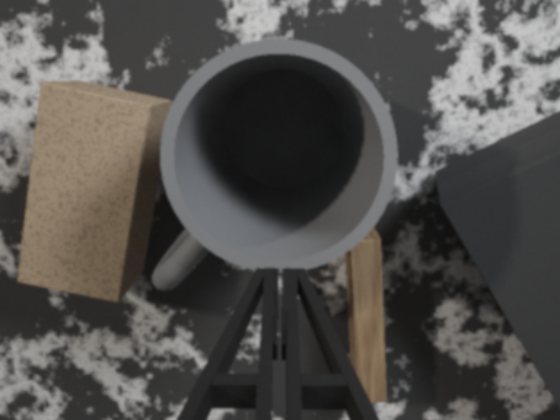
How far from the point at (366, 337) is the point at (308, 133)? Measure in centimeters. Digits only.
11.0
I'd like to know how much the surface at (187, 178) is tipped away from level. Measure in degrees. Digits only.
89
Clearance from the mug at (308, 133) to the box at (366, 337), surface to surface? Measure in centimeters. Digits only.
2.6
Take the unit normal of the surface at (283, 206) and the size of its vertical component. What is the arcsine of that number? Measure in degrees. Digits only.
4
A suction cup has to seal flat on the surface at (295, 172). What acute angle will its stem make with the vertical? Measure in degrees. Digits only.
0
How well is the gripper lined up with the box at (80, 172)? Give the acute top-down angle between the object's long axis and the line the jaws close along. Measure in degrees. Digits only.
79
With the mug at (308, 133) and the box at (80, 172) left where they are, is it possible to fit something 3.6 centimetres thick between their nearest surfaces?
No
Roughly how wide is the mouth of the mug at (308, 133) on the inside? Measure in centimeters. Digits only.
6.9
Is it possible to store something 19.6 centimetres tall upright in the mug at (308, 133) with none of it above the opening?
No
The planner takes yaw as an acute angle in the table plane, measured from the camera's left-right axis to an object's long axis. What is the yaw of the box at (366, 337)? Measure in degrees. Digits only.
85
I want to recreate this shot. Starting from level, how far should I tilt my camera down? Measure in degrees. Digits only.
74
